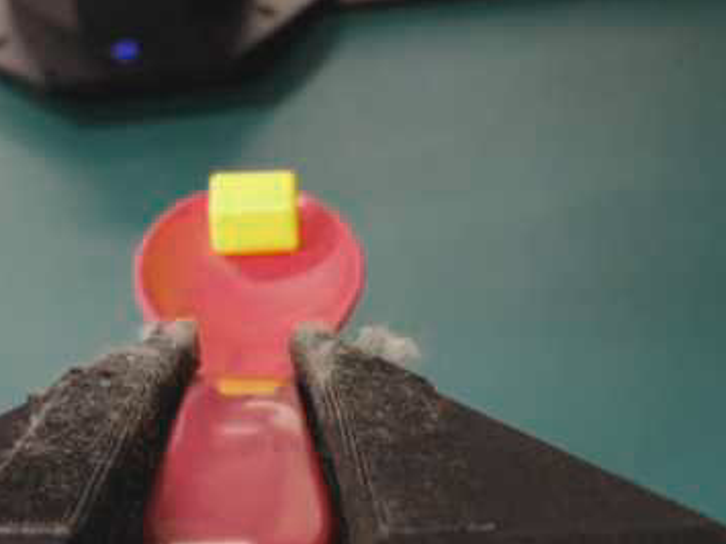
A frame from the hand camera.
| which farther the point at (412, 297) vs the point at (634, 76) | point at (634, 76) |
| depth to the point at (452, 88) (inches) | 24 |
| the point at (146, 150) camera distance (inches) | 23 |
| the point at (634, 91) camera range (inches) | 24 |
